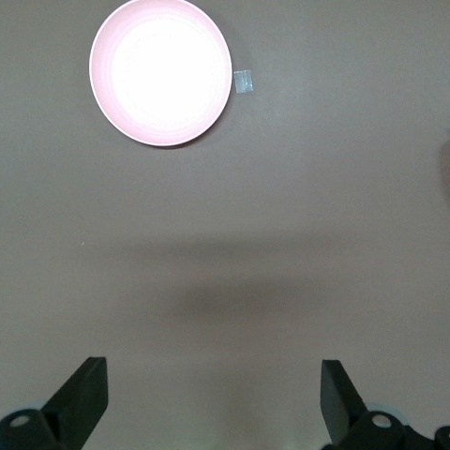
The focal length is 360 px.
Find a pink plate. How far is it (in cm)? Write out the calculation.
Position in the image: (161, 75)
Opposite edges: (90, 73), (232, 73)
Apparent size = 232 - 90 = 142 px
Real size ≈ 19.5 cm
Depth = focal length * real size / apparent size = 360 * 19.5 / 142 = 49.4 cm
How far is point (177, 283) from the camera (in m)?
0.577
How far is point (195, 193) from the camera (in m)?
0.551
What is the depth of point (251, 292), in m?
0.579
